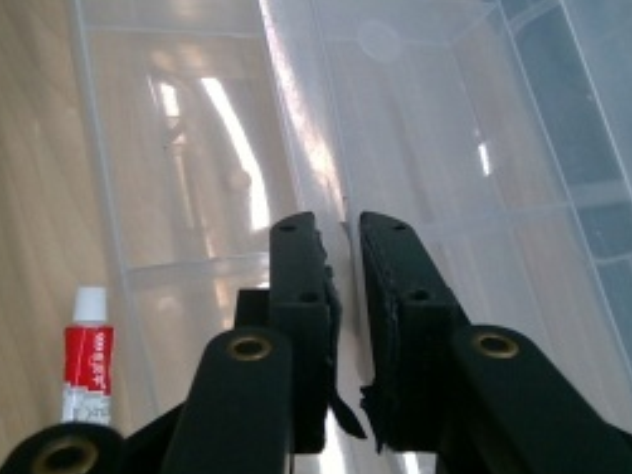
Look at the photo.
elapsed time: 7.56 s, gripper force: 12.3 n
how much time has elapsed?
7.56 s

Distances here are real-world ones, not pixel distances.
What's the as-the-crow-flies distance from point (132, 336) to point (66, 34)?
about 16.8 cm

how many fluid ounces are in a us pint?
16 fluid ounces

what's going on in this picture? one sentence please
a black two-fingered gripper is held over a clear plastic container with compartments on a wooden surface, with a small red and white tube with a white cap lying to the left.

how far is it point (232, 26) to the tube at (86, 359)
about 21.5 cm

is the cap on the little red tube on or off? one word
on

